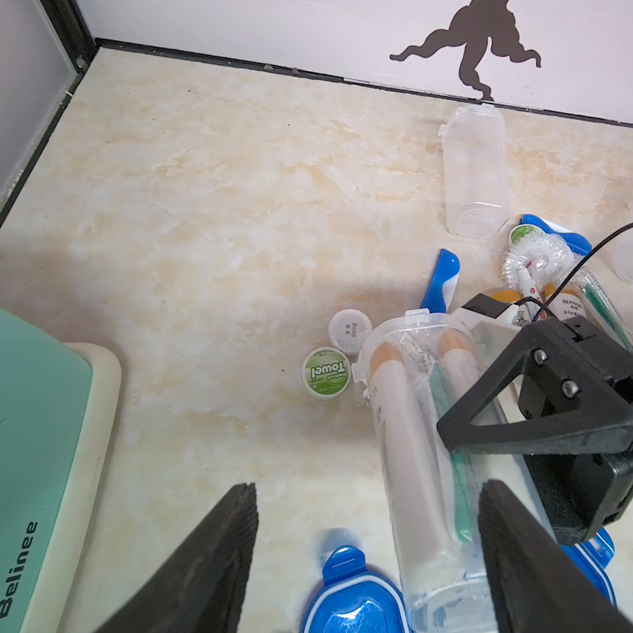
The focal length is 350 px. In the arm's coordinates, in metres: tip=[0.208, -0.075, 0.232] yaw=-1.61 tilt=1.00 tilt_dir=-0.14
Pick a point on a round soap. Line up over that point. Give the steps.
Round soap: at (326, 365)
Spot straight below the gripper: (326, 517)
Error right in the image ≈ -0.006 m
Error up in the image ≈ 0.120 m
Image right, in the arm's axes = (cos(yaw), sin(yaw)) = (cos(-1.61), sin(-1.61)) = (-0.039, -0.999)
Image up, in the arm's axes = (-sin(yaw), cos(yaw)) = (0.999, -0.039)
Move = error right × image right + error up × image up = -0.006 × (-0.039, -0.999) + 0.120 × (0.999, -0.039) = (0.120, 0.001) m
Target = tip + move = (0.208, -0.075) + (0.120, 0.001) = (0.328, -0.074) m
Length of the move = √(0.120² + 0.001²) = 0.120 m
Already lined up (within 0.02 m)? 0.120 ≥ 0.02, so no
